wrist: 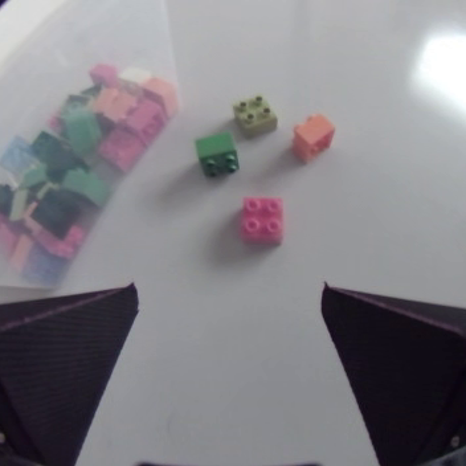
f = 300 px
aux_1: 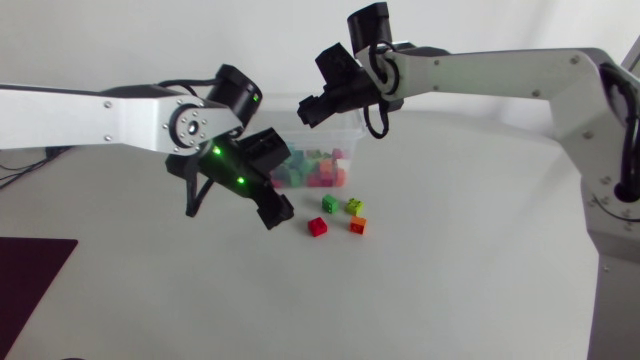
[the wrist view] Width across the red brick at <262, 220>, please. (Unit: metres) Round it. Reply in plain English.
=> Edge to edge, the red brick at <262, 220> spans 0.03 m.
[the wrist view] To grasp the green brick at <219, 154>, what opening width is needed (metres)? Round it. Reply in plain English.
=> The span of the green brick at <219, 154> from edge to edge is 0.03 m.
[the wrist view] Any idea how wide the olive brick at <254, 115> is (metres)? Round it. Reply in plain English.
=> The true width of the olive brick at <254, 115> is 0.03 m.
